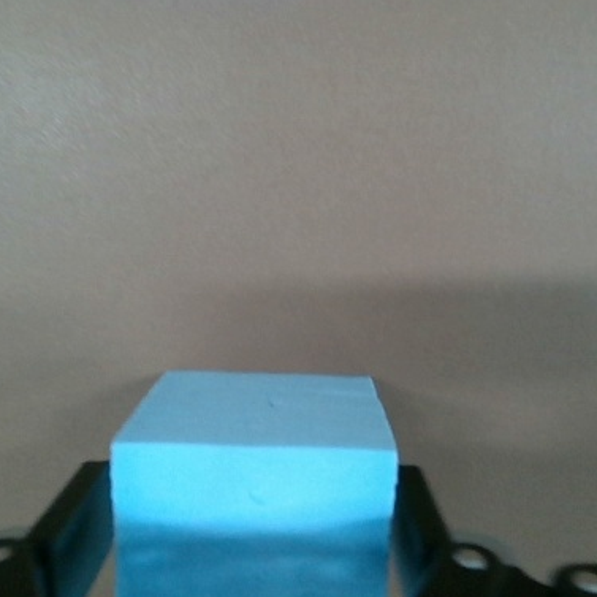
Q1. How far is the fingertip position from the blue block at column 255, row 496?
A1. 1.6 inches

